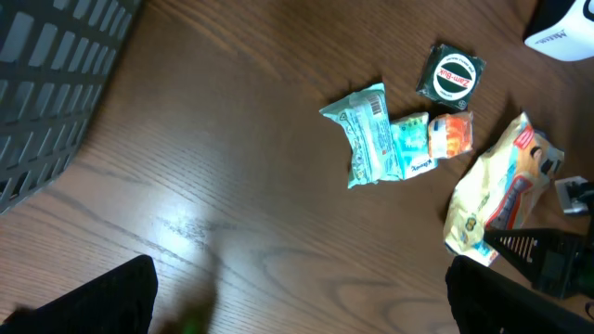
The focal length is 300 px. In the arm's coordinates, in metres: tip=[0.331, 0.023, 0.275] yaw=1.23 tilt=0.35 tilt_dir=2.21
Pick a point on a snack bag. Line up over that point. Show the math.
Snack bag: at (512, 173)
Where the gripper would land: (252, 156)
Offset right in the image ≈ 0.337 m
Offset up in the image ≈ -0.020 m
Image right, in the arm's axes = (cos(yaw), sin(yaw)) = (cos(1.23), sin(1.23)) = (0.334, 0.942)
Image up, in the arm's axes = (-sin(yaw), cos(yaw)) = (-0.942, 0.334)
Move = offset right × image right + offset up × image up = 0.337 × (0.334, 0.942) + (-0.020) × (-0.942, 0.334) = (0.131, 0.311) m
New position = tip + move = (0.331, 0.023) + (0.131, 0.311) = (0.462, 0.334) m
Length of the move = √(0.131² + 0.311²) = 0.337 m
Lined up before moving (within 0.02 m)? 0.337 ≥ 0.02, so no
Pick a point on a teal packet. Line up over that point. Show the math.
Teal packet: at (359, 111)
Where the gripper would land: (252, 156)
Offset right in the image ≈ 0.121 m
Offset up in the image ≈ 0.054 m
Image right, in the arm's axes = (cos(yaw), sin(yaw)) = (cos(1.23), sin(1.23)) = (0.334, 0.942)
Image up, in the arm's axes = (-sin(yaw), cos(yaw)) = (-0.942, 0.334)
Move = offset right × image right + offset up × image up = 0.121 × (0.334, 0.942) + 0.054 × (-0.942, 0.334) = (-0.010, 0.132) m
New position = tip + move = (0.331, 0.023) + (-0.010, 0.132) = (0.321, 0.155) m
Length of the move = √((-0.010)² + 0.132²) = 0.132 m
Lined up before moving (within 0.02 m)? 0.132 ≥ 0.02, so no
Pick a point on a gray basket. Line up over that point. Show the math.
Gray basket: at (62, 35)
Where the gripper would land: (252, 156)
Offset right in the image ≈ -0.131 m
Offset up in the image ≈ 0.101 m
Image right, in the arm's axes = (cos(yaw), sin(yaw)) = (cos(1.23), sin(1.23)) = (0.334, 0.942)
Image up, in the arm's axes = (-sin(yaw), cos(yaw)) = (-0.942, 0.334)
Move = offset right × image right + offset up × image up = -0.131 × (0.334, 0.942) + 0.101 × (-0.942, 0.334) = (-0.139, -0.090) m
New position = tip + move = (0.331, 0.023) + (-0.139, -0.090) = (0.192, -0.067) m
Length of the move = √((-0.139)² + (-0.090)²) = 0.166 m
Lined up before moving (within 0.02 m)? 0.166 ≥ 0.02, so no
